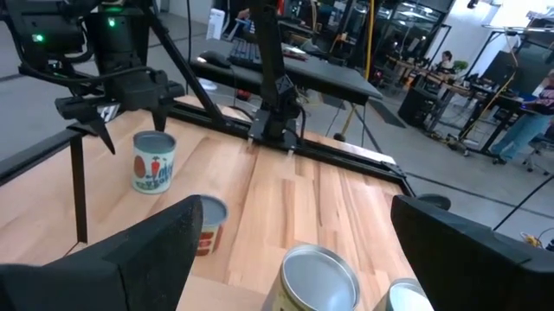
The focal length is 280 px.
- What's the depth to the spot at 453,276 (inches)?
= 3.0
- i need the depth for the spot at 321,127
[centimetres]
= 308.6
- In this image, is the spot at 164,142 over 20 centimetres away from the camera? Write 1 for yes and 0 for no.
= 1
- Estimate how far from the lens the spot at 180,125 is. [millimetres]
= 700
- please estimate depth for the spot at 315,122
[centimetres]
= 317.2
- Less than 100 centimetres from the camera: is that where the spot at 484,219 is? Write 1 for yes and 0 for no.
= 0
